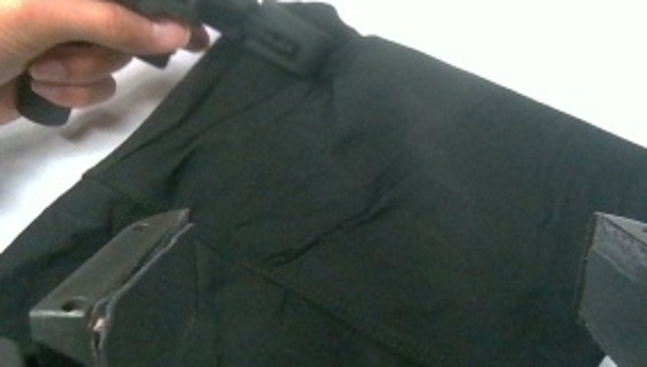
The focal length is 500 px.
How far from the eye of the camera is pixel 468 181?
0.672ft

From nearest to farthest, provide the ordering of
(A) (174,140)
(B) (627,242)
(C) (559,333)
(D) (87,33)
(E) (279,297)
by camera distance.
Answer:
1. (B) (627,242)
2. (C) (559,333)
3. (E) (279,297)
4. (D) (87,33)
5. (A) (174,140)

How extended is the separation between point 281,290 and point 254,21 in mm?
135

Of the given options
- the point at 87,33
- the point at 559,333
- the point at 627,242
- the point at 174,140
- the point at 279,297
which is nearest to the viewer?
the point at 627,242

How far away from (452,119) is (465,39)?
66 millimetres

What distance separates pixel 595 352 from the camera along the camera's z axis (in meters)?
0.150

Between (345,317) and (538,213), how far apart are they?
0.085 metres

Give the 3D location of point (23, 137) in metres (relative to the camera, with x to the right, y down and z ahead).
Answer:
(-0.172, -0.026, 0.291)

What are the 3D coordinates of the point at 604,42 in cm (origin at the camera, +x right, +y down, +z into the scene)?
(14.0, -7.0, 24.7)

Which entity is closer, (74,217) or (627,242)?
(627,242)

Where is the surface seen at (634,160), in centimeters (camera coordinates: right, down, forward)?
(12.5, -0.9, 19.5)

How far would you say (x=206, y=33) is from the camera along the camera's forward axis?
0.928 ft

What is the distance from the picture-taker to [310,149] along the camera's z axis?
0.764 ft

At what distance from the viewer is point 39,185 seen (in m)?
0.261

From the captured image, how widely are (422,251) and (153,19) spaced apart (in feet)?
0.517

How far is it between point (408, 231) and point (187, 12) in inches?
5.49

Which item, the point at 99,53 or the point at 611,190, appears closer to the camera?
the point at 611,190

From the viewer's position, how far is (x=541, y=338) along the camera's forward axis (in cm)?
15.7

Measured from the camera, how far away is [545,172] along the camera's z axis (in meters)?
0.200

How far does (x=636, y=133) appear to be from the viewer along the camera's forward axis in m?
0.206

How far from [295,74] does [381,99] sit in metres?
0.050

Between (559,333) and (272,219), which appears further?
(272,219)

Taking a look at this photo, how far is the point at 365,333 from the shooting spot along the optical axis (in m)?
0.171
